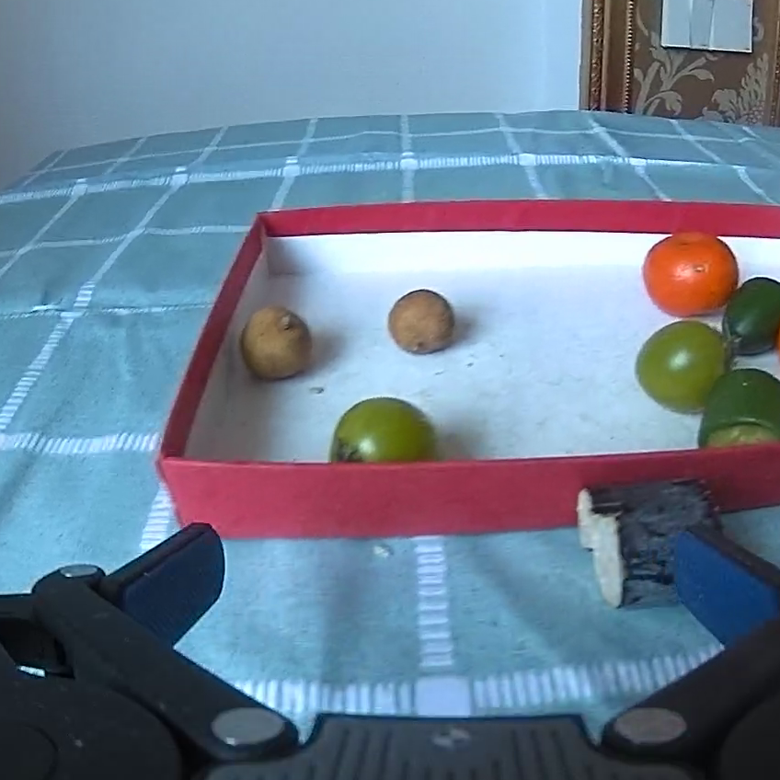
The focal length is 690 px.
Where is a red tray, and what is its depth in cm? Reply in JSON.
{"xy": [563, 494], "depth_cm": 19.0}
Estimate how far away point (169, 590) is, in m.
0.111
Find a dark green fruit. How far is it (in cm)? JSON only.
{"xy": [758, 315], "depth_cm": 27.4}
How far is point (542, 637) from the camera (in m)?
0.173
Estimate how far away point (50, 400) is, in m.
0.260
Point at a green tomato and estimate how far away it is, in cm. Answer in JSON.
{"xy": [381, 431], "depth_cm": 19.4}
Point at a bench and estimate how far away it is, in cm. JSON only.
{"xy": [11, 296], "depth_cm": 34.0}
